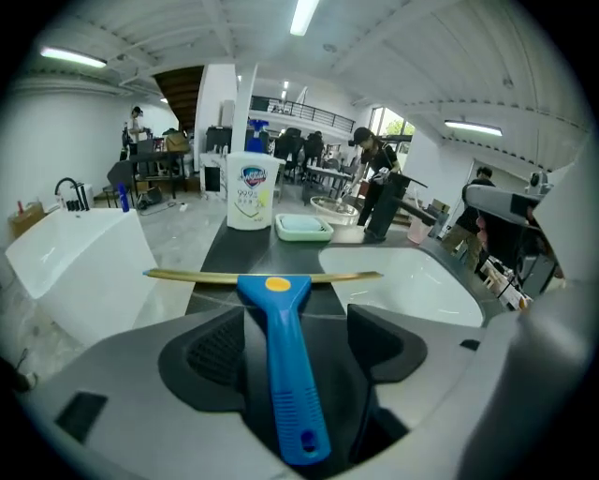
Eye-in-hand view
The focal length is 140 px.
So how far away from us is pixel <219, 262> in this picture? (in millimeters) 212 mm.
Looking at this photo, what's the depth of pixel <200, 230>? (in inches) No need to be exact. 66 in.
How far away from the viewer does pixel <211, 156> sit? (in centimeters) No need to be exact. 203 cm.
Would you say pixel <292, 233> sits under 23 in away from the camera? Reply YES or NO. YES.
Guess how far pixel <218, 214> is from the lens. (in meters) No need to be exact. 2.09 m.
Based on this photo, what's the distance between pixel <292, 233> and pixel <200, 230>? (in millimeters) 1883 mm.
